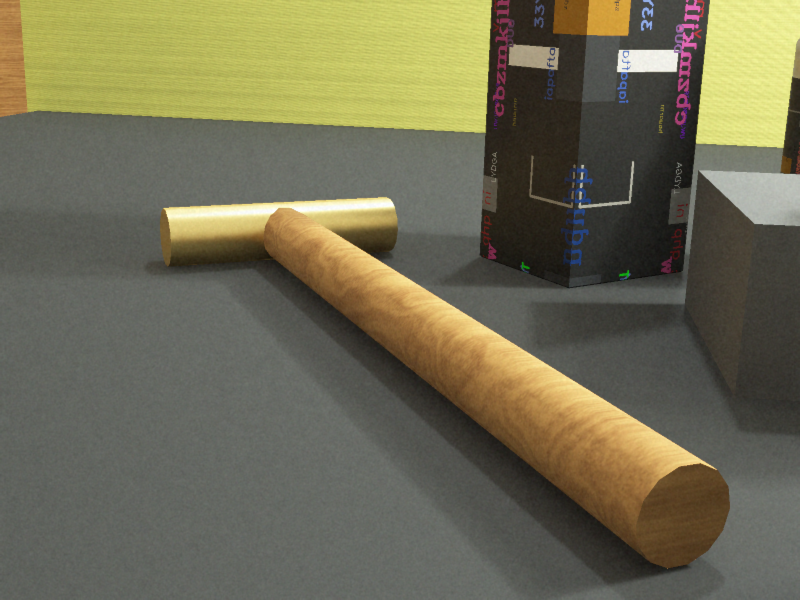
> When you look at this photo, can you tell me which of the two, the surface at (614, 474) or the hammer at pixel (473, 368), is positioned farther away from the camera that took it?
The hammer at pixel (473, 368)
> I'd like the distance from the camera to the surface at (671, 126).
47.6 cm
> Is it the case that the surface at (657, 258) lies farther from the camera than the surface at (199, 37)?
No
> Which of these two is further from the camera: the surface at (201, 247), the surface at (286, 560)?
The surface at (201, 247)
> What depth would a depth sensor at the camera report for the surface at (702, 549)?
23.6 cm
